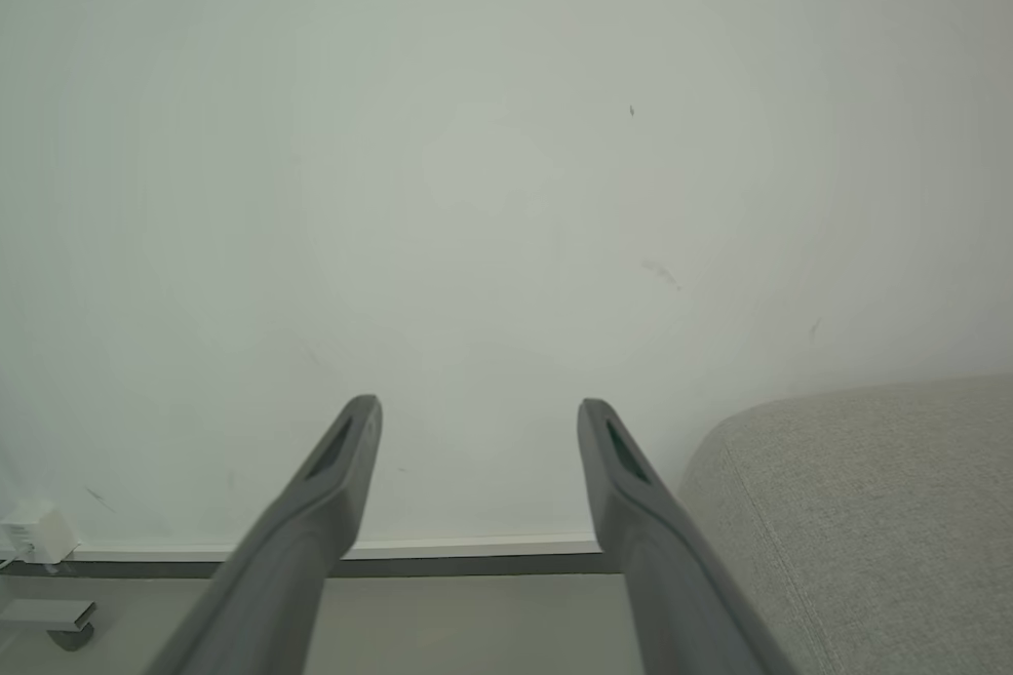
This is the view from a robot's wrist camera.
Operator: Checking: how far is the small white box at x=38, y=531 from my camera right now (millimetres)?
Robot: 822 mm
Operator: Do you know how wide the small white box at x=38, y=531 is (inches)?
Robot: 3.6 in
